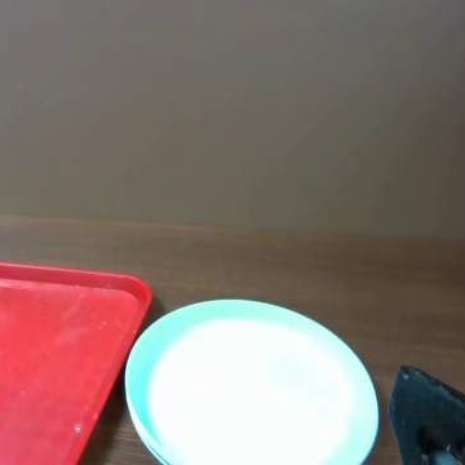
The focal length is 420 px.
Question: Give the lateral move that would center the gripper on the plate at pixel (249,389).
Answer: Approximately 1.8 inches to the right.

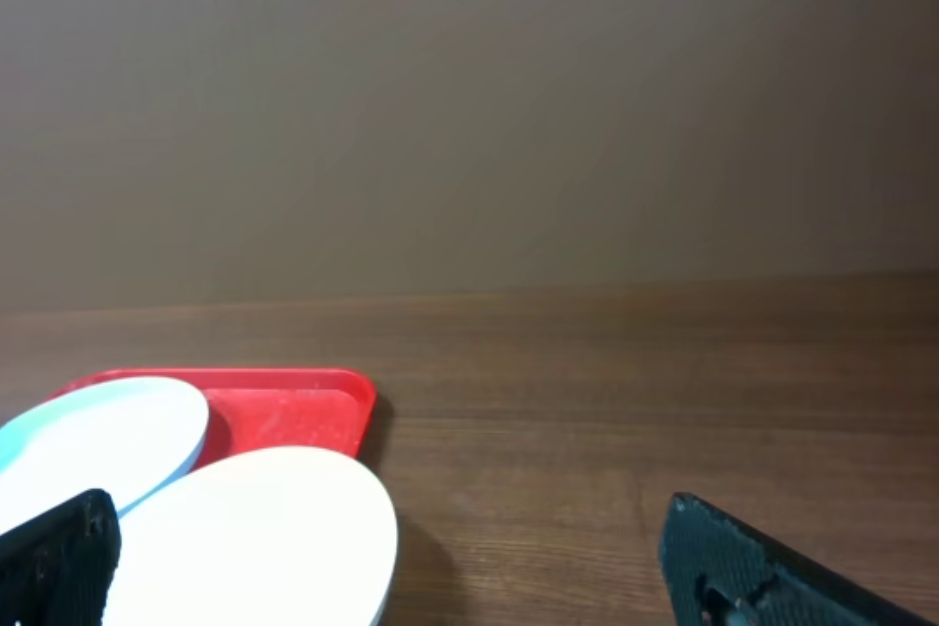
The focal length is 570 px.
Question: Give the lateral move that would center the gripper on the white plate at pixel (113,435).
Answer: Approximately 8.6 inches to the left.

